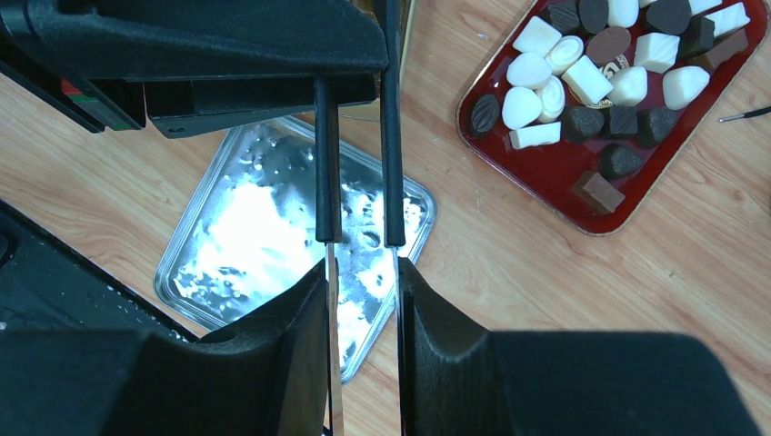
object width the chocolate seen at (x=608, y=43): 24 mm.
